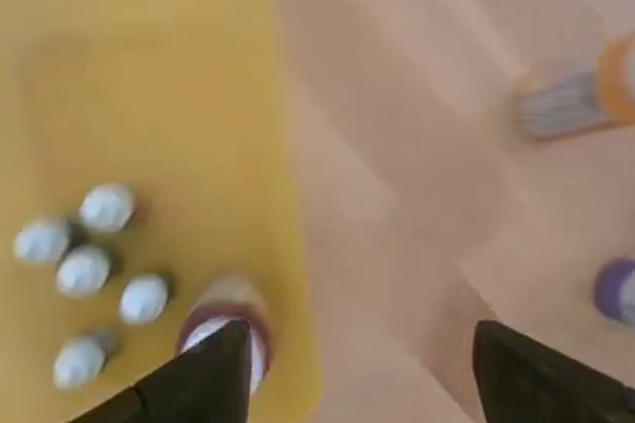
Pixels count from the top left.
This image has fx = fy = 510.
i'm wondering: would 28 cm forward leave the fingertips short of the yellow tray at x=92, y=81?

Nope

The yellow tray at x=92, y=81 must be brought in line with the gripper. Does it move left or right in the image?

Right

